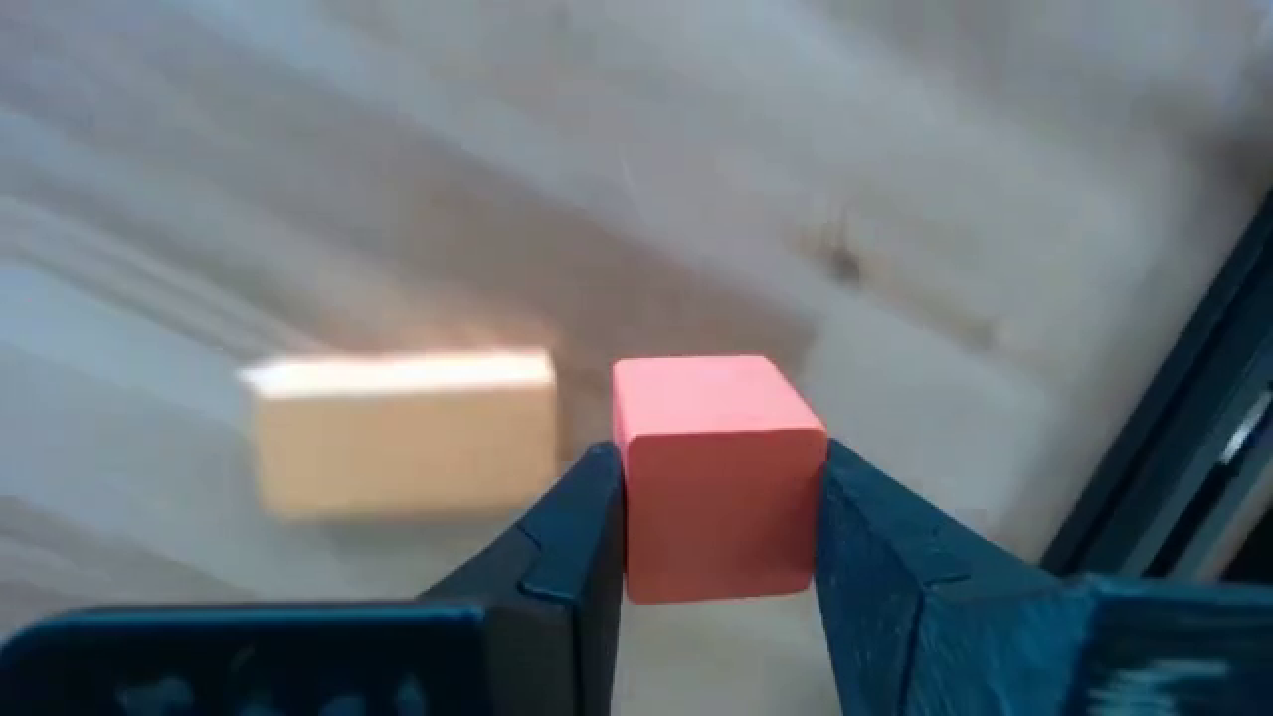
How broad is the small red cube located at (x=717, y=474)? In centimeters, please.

2.9 centimeters

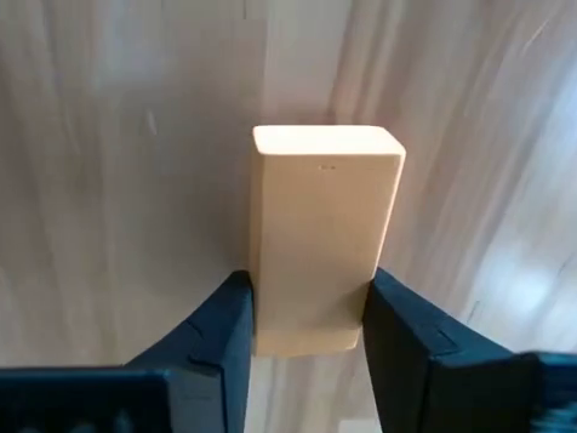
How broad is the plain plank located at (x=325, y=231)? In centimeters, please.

3.0 centimeters

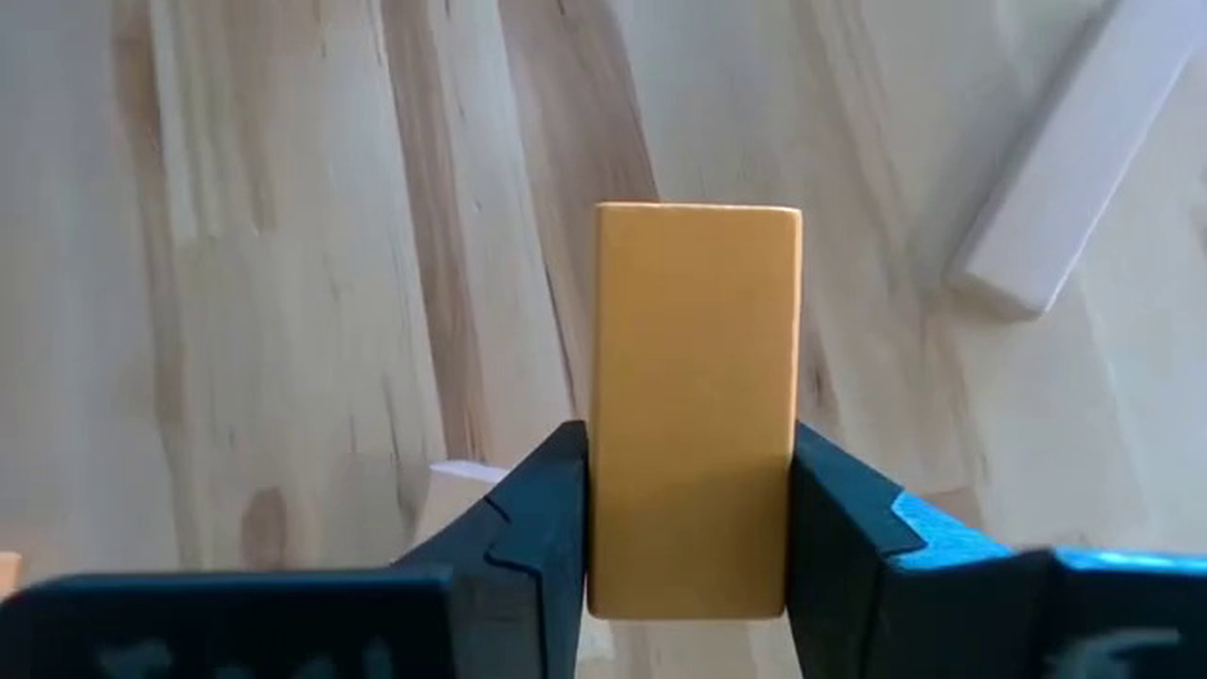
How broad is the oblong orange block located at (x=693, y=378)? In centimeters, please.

2.9 centimeters

